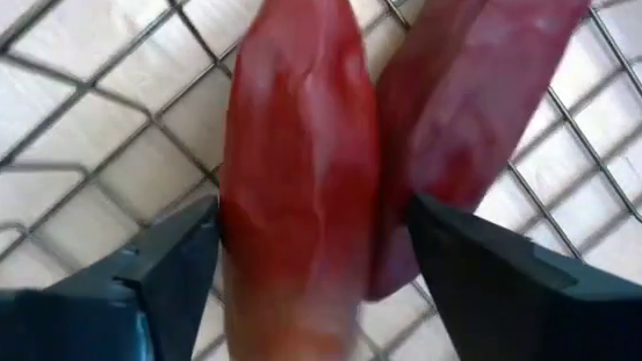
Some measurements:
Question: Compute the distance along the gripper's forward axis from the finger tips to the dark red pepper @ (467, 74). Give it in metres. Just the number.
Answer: 0.009

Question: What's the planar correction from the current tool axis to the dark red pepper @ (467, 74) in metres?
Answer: right: 0.043 and up: 0.039

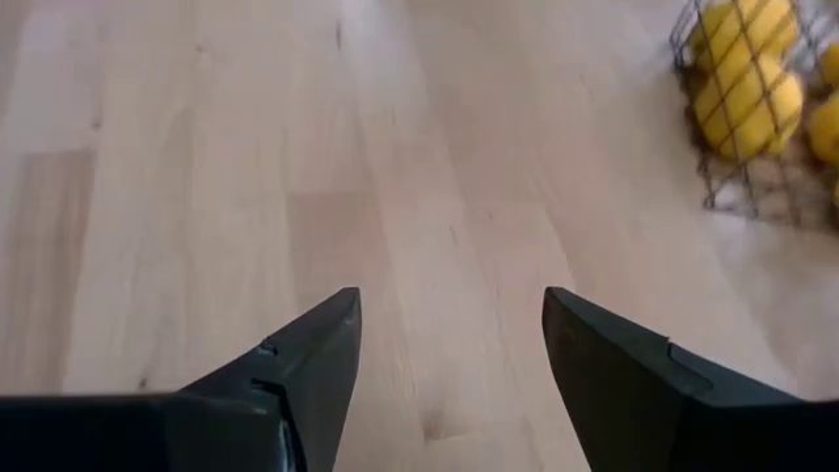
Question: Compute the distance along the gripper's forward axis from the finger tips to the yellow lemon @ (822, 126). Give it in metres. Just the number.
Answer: 0.198

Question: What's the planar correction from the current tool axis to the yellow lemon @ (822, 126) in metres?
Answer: right: 0.263 and up: 0.024

